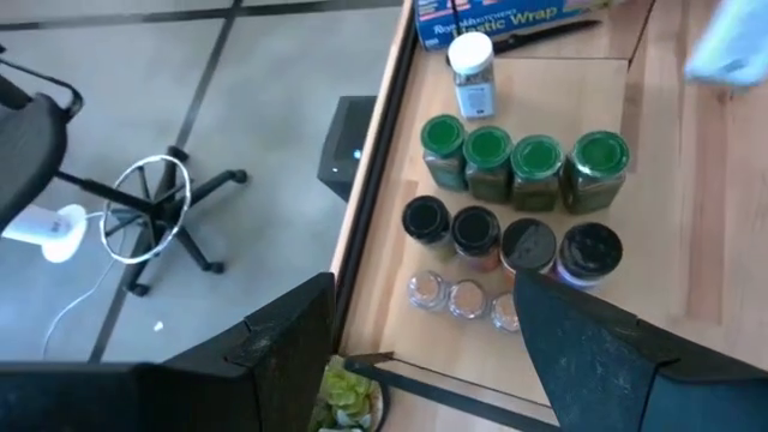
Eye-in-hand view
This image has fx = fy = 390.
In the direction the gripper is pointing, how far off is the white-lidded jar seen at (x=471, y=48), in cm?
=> Approximately 34.4 cm.
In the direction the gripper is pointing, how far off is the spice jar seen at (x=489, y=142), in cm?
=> Approximately 27.1 cm.
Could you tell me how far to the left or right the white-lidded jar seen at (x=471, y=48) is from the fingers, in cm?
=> That's 7.7 cm right.
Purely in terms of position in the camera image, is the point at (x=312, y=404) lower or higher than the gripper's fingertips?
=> The point at (x=312, y=404) is lower in the camera image.
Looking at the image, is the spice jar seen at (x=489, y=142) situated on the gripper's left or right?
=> Confirmed: right.
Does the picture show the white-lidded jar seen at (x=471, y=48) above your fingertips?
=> Yes.
